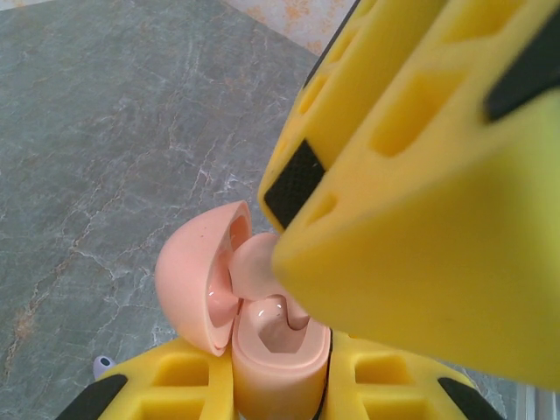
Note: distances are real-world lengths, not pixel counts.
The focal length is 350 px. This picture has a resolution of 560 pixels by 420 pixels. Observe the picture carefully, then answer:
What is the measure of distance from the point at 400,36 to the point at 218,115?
1.237 ft

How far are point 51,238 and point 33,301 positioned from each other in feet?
0.172

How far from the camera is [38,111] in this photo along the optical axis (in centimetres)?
34.4

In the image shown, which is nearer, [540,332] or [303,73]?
[540,332]

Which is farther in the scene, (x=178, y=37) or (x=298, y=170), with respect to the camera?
(x=178, y=37)

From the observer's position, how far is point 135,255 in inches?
11.10

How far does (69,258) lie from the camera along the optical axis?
10.43 inches

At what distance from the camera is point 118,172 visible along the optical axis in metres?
0.328

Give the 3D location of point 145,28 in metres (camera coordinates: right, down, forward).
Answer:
(-0.188, -0.264, 0.494)

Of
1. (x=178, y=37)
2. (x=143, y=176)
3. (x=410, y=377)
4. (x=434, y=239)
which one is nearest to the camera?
(x=434, y=239)

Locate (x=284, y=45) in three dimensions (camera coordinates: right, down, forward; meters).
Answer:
(0.015, -0.284, 0.586)

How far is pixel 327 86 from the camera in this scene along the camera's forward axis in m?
0.069

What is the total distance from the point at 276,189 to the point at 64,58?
1.484 feet

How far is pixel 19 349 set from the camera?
221 millimetres

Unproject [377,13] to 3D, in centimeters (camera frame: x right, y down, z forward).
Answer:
(1.9, -3.7, 6.4)

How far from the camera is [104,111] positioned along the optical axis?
371 millimetres

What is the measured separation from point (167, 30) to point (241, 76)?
0.138 meters

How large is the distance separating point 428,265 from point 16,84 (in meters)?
0.455

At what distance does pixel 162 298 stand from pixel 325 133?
0.046 m

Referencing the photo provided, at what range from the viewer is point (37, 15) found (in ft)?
1.446

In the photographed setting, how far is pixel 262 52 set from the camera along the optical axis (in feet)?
1.801

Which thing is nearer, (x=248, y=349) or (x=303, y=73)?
(x=248, y=349)

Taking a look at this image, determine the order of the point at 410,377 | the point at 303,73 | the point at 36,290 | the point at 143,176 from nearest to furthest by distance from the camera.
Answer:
the point at 410,377 < the point at 36,290 < the point at 143,176 < the point at 303,73
